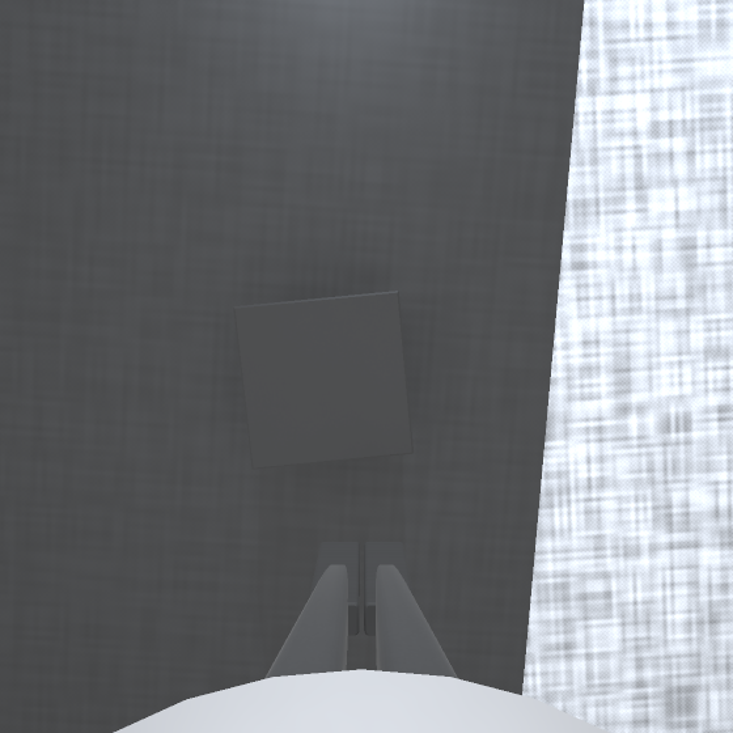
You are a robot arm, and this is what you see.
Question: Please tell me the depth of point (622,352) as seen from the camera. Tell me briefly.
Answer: Depth: 21.0cm.

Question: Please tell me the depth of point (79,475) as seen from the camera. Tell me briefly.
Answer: Depth: 20.8cm.

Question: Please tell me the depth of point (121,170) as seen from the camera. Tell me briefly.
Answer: Depth: 20.0cm.

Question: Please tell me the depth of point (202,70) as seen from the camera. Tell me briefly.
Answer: Depth: 19.7cm.

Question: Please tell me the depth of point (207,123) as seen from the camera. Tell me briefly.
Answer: Depth: 19.9cm.

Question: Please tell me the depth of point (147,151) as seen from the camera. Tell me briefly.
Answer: Depth: 19.9cm.

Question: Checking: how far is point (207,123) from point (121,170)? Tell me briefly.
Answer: Close to 4.0cm.

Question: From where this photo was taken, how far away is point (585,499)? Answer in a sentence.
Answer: I'd say 21.4cm.

